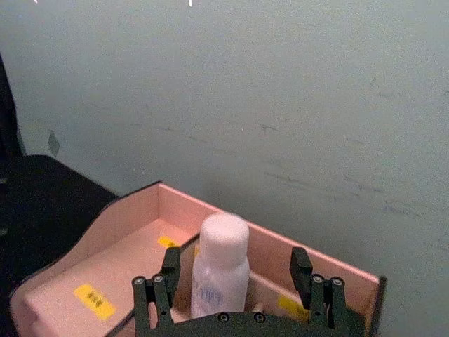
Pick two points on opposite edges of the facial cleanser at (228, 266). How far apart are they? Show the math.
Actual size: about 4.2 cm
Edges: (193, 265), (249, 267)
Apparent size = sqrt((249 - 193)^2 + (267 - 265)^2) = 56 px
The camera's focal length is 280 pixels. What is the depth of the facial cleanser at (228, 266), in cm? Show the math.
Distance from the camera = focal length * actual size / apparent size = 280 * 4.2 / 56 = 21.0 cm
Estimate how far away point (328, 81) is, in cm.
28.6
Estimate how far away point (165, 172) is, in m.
0.49
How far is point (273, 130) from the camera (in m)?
0.34
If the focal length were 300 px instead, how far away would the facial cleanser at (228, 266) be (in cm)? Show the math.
Distance from the camera = focal length * actual size / apparent size = 300 * 4.2 / 56 = 22.5 cm
